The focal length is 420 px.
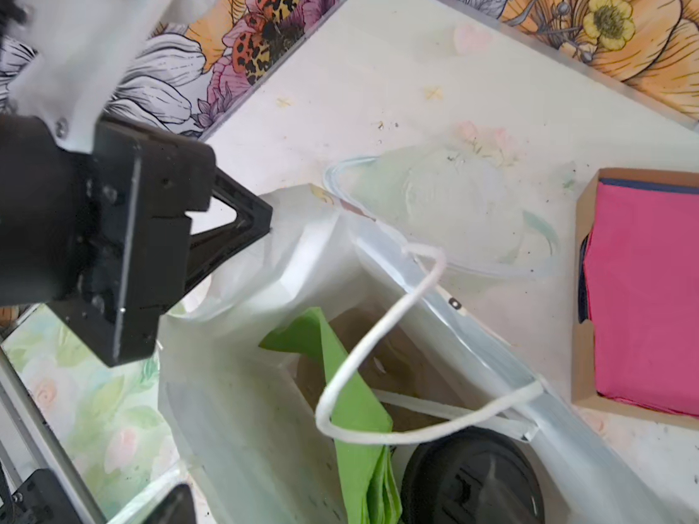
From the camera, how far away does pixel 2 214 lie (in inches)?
4.42

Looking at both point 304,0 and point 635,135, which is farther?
point 304,0

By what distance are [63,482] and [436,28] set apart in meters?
0.679

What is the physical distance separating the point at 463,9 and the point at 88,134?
60.5cm

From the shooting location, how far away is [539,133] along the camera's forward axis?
1.649ft

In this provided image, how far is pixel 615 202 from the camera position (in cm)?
41.2

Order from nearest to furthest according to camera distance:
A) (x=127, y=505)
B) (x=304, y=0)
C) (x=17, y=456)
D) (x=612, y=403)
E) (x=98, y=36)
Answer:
(x=98, y=36)
(x=612, y=403)
(x=127, y=505)
(x=17, y=456)
(x=304, y=0)

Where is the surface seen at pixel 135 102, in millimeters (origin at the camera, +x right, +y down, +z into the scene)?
(-268, -186, 522)

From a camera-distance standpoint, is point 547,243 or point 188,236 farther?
point 547,243

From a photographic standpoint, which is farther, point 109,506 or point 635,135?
point 635,135

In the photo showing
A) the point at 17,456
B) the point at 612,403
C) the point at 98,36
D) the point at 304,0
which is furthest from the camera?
the point at 304,0

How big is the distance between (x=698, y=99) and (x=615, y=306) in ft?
0.917

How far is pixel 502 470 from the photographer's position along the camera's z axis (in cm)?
24.9

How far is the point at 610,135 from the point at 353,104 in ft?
0.996

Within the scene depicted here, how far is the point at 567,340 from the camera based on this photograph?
0.418 meters

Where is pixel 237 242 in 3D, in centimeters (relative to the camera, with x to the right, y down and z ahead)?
(-5.6, -0.8, 20.7)

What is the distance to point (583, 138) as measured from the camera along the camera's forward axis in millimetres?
493

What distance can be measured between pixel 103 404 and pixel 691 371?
1.867ft

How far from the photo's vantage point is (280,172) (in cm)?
53.4

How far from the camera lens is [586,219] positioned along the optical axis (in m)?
0.424

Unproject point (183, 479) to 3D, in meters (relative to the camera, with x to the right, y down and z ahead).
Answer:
(-0.167, 0.204, 0.419)

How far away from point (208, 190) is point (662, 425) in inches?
17.10

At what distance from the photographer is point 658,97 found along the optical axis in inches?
20.31
